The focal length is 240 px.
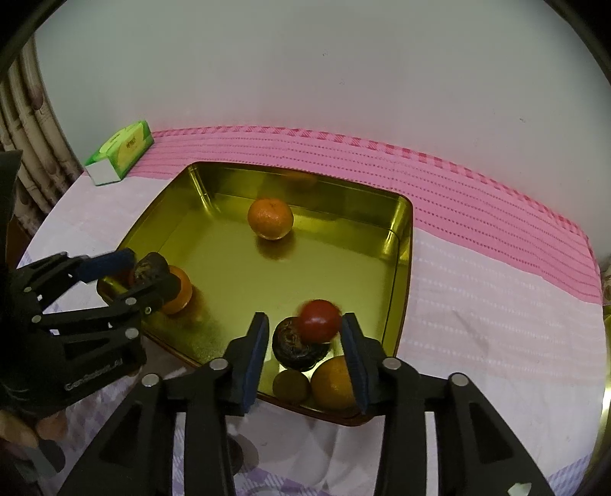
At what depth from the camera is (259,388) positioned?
15.2cm

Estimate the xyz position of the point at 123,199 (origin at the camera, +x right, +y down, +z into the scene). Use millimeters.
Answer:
(-287, -96, 285)

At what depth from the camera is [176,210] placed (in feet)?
0.76

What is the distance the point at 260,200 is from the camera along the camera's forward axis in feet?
0.67

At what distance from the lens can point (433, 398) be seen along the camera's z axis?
6.2 centimetres

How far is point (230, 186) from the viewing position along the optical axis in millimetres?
247

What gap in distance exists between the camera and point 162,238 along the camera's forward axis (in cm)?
22.3

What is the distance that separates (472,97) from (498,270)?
229 mm

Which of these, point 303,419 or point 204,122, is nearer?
point 303,419

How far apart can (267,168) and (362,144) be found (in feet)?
0.58

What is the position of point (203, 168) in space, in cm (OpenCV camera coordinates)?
(-11.1, -10.1, 23.1)

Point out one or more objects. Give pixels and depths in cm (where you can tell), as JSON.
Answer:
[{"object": "gold tray", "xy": [401, 244]}, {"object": "mandarin", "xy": [270, 218], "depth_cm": 19.8}, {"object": "brown fruit", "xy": [291, 385], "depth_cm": 13.3}, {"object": "green tissue box", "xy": [120, 153], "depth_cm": 30.0}, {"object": "dark fruit", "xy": [290, 343], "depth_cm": 14.4}, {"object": "blurred red fruit", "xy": [319, 321], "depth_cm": 11.3}]

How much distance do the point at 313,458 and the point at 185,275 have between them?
0.17 meters

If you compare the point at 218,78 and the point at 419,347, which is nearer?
the point at 419,347

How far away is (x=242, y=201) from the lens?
0.832ft

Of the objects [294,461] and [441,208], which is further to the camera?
[441,208]

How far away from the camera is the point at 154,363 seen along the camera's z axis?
0.519ft
